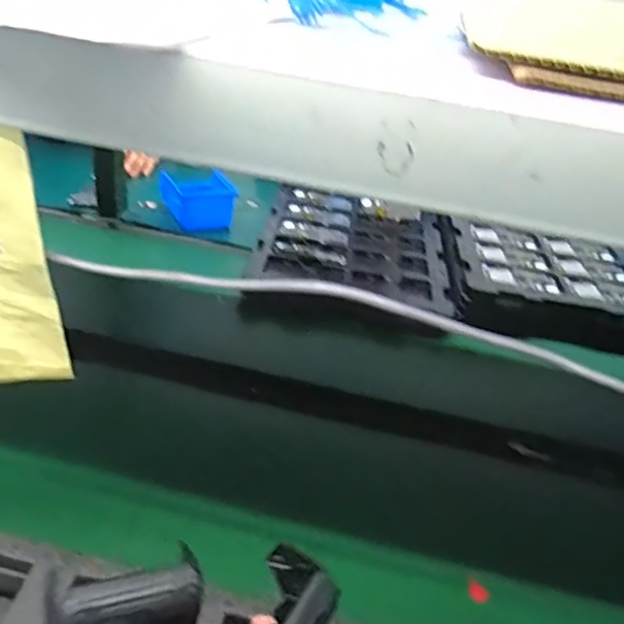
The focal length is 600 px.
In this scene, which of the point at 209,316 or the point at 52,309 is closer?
the point at 52,309

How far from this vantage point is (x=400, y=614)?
57.2 centimetres

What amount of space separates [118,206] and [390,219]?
0.52 m

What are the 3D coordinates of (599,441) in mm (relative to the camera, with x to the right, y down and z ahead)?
(392, 177, 831)

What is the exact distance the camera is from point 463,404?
91.5 centimetres

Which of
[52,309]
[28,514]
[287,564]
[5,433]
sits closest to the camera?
[287,564]

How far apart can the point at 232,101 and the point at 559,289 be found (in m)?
0.84

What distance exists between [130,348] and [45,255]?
49.7 cm

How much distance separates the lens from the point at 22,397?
76.9 centimetres

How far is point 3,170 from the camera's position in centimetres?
30.8

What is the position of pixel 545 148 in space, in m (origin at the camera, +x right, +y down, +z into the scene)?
(0.095, -0.067, 0.247)

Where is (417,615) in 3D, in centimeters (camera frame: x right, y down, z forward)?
(9.9, 28.5, 57.1)

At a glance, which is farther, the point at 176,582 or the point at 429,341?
the point at 429,341

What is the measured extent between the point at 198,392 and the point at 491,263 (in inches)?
20.92

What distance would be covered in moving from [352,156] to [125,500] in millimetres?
507

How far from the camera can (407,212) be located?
4.019 ft

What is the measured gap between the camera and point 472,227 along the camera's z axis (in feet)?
3.69

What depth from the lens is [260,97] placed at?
0.839 ft

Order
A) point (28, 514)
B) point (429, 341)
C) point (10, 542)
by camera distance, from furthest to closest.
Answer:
point (429, 341) > point (28, 514) > point (10, 542)

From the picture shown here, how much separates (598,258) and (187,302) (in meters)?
0.74

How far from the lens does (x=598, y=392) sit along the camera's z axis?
851mm

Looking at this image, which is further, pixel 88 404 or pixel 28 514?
pixel 88 404

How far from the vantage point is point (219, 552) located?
0.60 metres
